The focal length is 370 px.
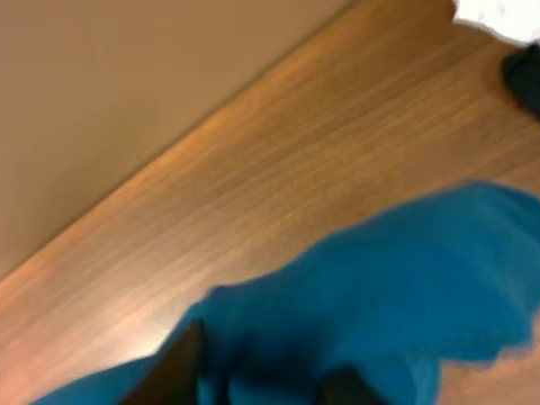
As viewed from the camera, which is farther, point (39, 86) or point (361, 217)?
point (361, 217)

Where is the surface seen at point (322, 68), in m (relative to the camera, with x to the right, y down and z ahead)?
(0.060, -0.156, 0.424)

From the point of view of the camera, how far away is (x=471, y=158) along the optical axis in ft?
1.137

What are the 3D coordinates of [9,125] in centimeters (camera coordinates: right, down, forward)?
(-23.7, -7.0, 32.1)

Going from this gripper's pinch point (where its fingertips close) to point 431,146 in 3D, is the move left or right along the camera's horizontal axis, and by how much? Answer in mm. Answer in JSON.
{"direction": "right", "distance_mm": 162}

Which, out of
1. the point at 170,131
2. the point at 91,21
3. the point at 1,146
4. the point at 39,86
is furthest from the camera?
the point at 170,131

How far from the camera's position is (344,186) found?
0.386m

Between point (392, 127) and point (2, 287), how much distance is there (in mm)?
605

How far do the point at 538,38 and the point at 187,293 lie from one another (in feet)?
1.419

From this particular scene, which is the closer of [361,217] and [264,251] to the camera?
[361,217]

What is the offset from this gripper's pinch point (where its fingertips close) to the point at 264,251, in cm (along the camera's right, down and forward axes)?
(-0.3, 1.9, 30.9)

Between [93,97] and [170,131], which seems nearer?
[93,97]

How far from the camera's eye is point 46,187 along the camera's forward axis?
0.423 metres

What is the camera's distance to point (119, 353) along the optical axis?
1.462ft

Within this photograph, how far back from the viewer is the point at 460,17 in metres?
0.372

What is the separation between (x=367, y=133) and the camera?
0.389 metres

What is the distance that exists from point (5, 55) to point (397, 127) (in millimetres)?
351

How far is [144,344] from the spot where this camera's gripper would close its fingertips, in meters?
0.396

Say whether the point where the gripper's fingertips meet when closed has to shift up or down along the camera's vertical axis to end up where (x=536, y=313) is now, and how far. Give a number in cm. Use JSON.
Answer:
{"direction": "down", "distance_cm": 5.6}

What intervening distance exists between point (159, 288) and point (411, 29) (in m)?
0.413

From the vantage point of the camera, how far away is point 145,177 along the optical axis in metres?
0.487

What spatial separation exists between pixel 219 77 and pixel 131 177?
0.190 m

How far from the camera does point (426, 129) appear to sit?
0.367 metres

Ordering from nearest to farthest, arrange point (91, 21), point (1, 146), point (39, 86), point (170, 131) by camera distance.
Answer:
point (91, 21) < point (39, 86) < point (1, 146) < point (170, 131)

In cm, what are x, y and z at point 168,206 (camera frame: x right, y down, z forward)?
(-13.1, 0.5, 46.5)

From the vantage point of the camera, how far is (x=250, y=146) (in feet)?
1.435

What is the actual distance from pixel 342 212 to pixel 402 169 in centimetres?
7.2
